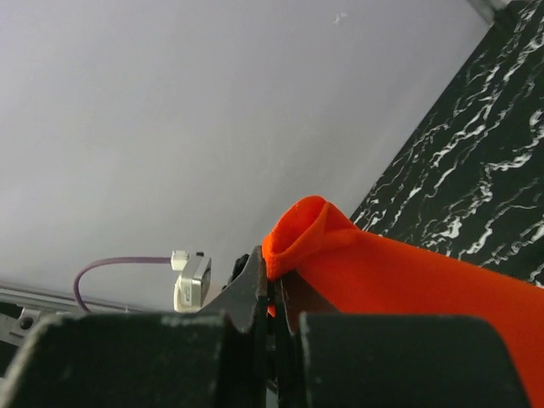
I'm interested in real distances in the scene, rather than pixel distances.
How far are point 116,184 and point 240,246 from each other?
0.330 m

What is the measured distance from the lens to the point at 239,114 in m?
0.681

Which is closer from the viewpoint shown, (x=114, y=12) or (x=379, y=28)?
(x=114, y=12)

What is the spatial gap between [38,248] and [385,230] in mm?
775

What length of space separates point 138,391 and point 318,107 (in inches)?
28.73

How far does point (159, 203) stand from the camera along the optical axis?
74.4 cm

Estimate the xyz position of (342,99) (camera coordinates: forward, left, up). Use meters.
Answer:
(0.716, -0.144, 0.234)

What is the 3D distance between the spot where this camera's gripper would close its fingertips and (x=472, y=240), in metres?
0.525

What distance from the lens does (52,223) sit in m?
0.717

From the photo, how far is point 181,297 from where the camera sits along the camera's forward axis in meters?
0.339

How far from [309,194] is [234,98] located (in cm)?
29.7

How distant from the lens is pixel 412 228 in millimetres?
662

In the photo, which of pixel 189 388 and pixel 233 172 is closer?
pixel 189 388

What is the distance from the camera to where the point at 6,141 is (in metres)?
0.612

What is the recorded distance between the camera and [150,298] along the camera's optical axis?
899 mm

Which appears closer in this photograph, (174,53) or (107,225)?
(174,53)

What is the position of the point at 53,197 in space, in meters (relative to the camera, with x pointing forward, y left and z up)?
(0.686, 0.463, 0.021)

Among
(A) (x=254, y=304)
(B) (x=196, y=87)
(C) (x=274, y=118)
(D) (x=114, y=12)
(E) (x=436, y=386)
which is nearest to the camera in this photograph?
(E) (x=436, y=386)

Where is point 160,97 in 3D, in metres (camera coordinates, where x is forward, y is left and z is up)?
(0.629, 0.219, 0.209)

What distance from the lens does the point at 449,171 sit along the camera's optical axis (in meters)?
0.636

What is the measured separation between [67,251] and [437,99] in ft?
2.953

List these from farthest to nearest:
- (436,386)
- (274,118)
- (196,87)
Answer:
1. (274,118)
2. (196,87)
3. (436,386)

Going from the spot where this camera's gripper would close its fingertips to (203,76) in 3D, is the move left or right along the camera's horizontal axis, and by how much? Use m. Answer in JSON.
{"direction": "left", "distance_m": 0.134}

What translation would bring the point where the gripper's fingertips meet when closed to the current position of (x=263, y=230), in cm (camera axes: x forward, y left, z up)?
(70.0, 2.7, -3.9)

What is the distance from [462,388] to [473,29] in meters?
0.867

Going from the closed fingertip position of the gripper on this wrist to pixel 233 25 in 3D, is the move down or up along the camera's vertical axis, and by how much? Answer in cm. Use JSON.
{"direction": "up", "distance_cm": 34.6}

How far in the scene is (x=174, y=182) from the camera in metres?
0.726
